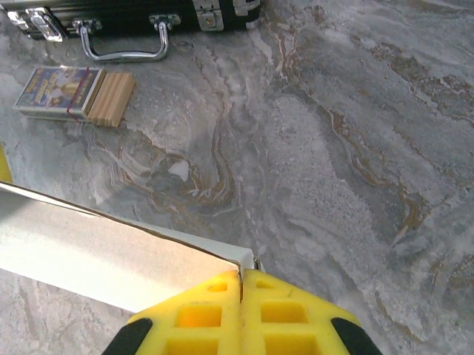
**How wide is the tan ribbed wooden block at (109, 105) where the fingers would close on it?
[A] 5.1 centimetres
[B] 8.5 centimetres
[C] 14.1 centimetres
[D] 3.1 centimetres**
D

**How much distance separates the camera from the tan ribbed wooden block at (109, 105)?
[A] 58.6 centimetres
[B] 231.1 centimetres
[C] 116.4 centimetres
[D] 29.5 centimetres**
D

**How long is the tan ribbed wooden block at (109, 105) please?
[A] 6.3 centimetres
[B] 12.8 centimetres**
A

